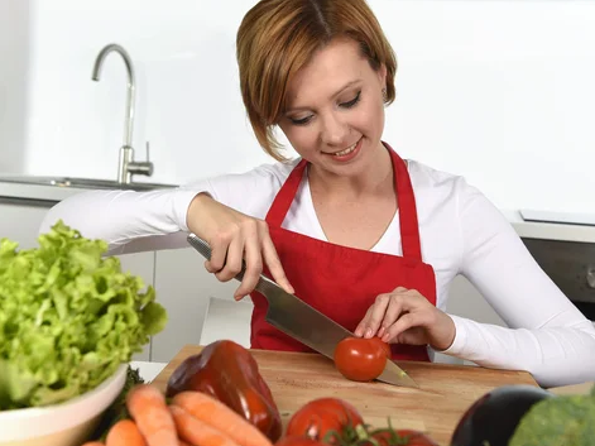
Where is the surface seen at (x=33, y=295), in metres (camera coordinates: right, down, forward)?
(-0.24, 0.07, 0.68)

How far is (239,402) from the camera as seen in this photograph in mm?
809

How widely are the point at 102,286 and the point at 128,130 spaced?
211cm

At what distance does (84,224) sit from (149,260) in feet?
2.78

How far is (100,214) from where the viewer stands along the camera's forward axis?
1.44m

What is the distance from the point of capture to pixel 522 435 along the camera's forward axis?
0.59 metres

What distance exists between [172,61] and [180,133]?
0.90 ft

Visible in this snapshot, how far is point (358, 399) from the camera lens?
1016mm

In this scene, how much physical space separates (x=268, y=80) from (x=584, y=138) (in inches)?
63.8

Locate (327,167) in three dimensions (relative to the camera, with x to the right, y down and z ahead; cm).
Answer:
(6, -11, 143)

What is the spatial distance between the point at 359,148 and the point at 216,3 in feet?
5.30

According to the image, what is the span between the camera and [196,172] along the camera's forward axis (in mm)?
2823

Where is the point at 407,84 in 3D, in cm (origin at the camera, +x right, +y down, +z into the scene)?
(40, -50, 267)

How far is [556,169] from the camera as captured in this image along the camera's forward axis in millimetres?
2590

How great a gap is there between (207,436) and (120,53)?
89.7 inches

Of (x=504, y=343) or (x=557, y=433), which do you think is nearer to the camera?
(x=557, y=433)

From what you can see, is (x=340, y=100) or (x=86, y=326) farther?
(x=340, y=100)

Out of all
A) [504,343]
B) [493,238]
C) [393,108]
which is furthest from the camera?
[393,108]

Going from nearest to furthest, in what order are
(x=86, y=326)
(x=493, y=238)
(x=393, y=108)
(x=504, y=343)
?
(x=86, y=326) < (x=504, y=343) < (x=493, y=238) < (x=393, y=108)

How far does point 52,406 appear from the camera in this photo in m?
0.66

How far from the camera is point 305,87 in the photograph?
1.33 metres

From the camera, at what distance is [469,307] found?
2163 mm

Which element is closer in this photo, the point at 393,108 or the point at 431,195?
the point at 431,195
